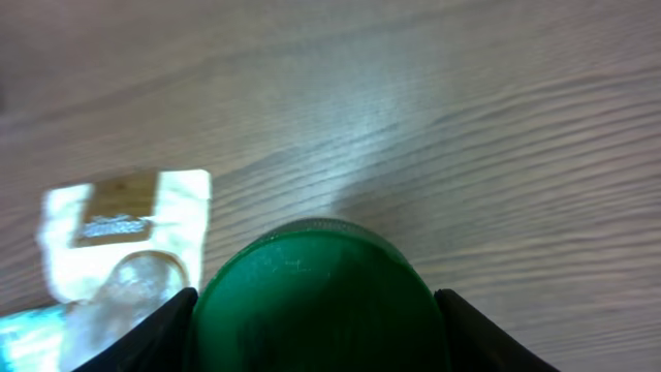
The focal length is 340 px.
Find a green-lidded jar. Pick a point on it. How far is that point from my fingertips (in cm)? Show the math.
Where the fingertips would meet: pixel (326, 307), depth: about 9.5 cm
Green-lidded jar: pixel (315, 304), depth: about 7.1 cm
Forward = object depth - fingertip depth = 7.1 - 9.5 = -2.4 cm
Right of the fingertips: about -0.2 cm
Down from the fingertips: about -0.9 cm
Total distance = sqrt(forward^2 + right^2 + down^2) = sqrt((-2.4)^2 + (-0.2)^2 + (-0.9)^2) = 2.6 cm
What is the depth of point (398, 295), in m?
0.07
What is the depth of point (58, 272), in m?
0.28
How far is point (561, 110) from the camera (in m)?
0.27
